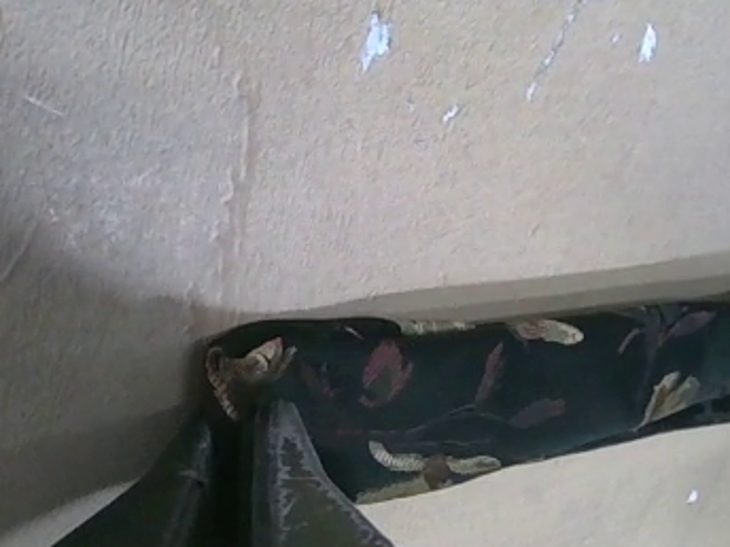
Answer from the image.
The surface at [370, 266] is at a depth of 6.3 inches.
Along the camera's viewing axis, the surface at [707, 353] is 8.8 inches out.
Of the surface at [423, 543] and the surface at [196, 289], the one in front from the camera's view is the surface at [196, 289].
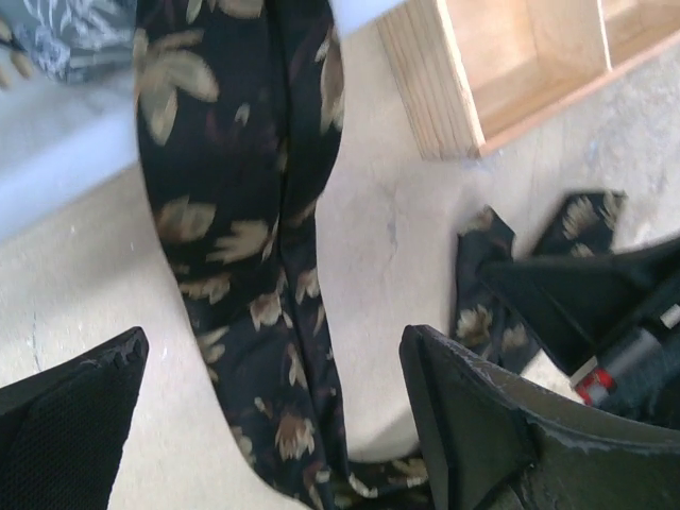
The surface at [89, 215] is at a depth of 8.0 inches.
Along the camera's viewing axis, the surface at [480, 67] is 11.6 inches out.
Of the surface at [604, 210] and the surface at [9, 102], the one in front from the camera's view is the surface at [9, 102].
